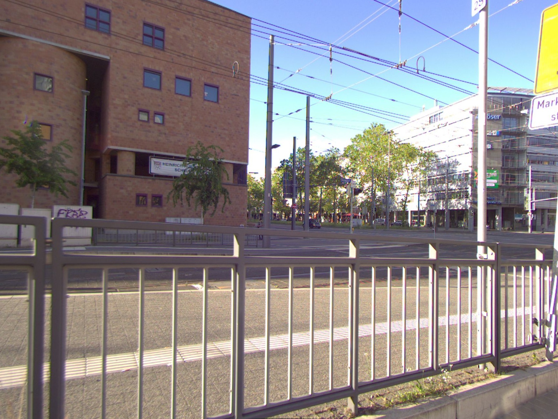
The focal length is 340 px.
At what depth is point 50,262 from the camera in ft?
30.5

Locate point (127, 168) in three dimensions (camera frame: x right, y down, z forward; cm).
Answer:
(-1211, -315, 2780)

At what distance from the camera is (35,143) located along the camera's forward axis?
65.3 feet

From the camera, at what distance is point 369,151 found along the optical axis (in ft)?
210

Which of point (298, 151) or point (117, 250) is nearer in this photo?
point (117, 250)

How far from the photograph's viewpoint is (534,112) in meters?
3.34

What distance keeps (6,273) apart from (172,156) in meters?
24.8

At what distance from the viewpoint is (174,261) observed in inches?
391

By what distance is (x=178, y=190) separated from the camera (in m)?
29.8

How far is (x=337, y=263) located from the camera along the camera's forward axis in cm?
1009

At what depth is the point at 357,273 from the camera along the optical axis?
8.38 metres

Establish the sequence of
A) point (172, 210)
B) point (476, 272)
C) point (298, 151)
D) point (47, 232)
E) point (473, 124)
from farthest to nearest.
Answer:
point (298, 151), point (172, 210), point (47, 232), point (476, 272), point (473, 124)

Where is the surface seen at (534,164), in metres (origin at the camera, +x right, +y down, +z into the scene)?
(48.47, -8.09, 63.97)

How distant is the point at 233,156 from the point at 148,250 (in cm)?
2243

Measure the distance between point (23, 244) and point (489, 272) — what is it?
46.0 feet

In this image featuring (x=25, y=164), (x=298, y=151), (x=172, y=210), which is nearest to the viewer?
(x=25, y=164)

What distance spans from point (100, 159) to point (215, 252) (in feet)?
73.2

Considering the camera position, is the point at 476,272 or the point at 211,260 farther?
the point at 211,260

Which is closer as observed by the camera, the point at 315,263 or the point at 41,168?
the point at 315,263

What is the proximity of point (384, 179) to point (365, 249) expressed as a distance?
52315mm

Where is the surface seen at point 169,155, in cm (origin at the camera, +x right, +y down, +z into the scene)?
(-963, -457, 3053)

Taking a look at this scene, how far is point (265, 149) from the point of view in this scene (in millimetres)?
16348

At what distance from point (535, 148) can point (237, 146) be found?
201 ft
